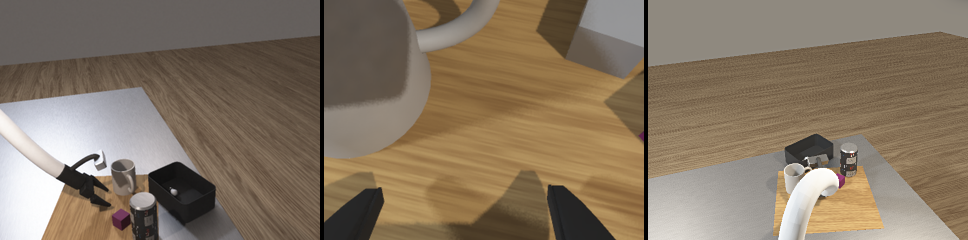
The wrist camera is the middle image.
What's the length of the vector from point column 369, row 120 to the mug @ column 362, row 40?
39 millimeters
What's the length of the vector from point column 477, row 167 to point column 406, row 203?
34 millimeters
What's the length of the vector from the block @ column 616, row 25 to point column 393, row 104?
94 millimeters
What's the length of the vector from point column 373, row 160 to point column 407, row 7?
81 millimeters
Estimate the camera's range to the mug @ column 362, row 40.
89 millimeters
delta depth point column 367, row 171 vs point column 369, row 120?
28 millimeters
